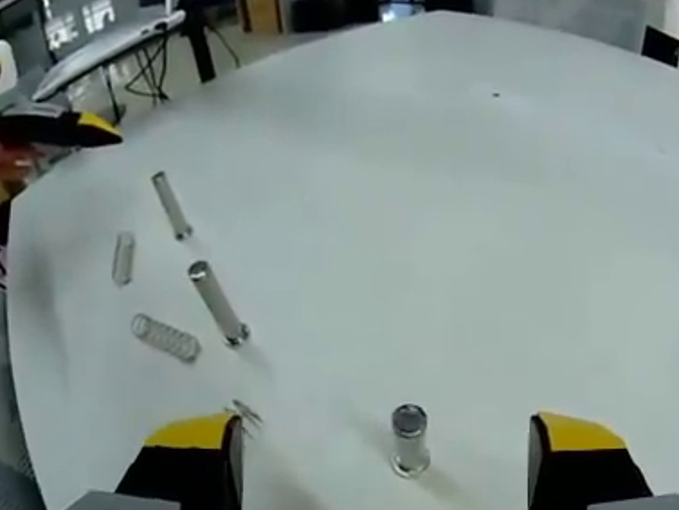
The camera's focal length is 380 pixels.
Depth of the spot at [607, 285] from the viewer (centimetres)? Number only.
19.9
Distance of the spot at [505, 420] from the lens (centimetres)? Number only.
15.6
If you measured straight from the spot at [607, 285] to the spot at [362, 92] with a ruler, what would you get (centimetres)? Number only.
38.9
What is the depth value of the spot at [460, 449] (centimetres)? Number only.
15.1
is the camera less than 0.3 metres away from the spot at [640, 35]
no
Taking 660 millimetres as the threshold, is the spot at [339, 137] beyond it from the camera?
no
